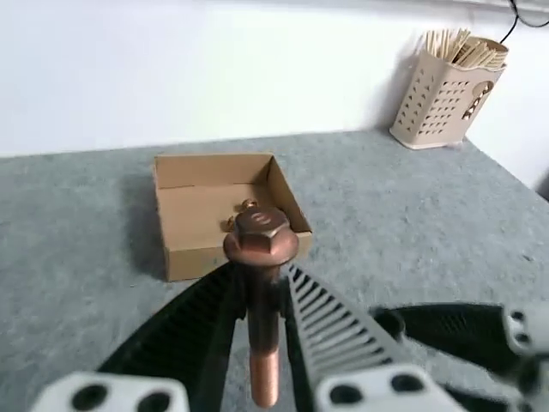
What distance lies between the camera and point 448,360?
0.386m

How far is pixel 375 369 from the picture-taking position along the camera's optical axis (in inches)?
3.09

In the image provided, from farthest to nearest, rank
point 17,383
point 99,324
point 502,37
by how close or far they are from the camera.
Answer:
1. point 502,37
2. point 99,324
3. point 17,383

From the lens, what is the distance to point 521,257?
0.531 metres

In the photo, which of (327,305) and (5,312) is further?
(5,312)

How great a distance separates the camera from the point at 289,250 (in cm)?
11.6

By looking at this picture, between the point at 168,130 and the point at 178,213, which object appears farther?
the point at 168,130

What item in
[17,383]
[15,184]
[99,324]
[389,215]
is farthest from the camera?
[389,215]

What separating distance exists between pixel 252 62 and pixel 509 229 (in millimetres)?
450

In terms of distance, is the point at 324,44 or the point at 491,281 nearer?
the point at 491,281

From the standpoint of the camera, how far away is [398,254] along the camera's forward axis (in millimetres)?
488

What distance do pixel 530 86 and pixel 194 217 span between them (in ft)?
2.523

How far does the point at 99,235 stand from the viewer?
0.419 meters

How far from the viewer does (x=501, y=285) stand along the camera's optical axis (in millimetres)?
482

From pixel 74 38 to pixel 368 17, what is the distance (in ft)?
1.339

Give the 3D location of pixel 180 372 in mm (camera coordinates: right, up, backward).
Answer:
(-20, -36, -83)

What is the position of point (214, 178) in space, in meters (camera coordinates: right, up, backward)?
(-0.080, 0.035, -0.503)

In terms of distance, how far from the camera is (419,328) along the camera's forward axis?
0.187 metres

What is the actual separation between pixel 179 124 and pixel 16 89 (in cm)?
19.8

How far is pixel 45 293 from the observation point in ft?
1.167

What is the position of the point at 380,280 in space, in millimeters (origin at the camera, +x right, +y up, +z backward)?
(122, -87, -449)

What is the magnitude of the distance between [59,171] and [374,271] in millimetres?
405

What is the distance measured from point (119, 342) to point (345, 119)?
20.52 inches
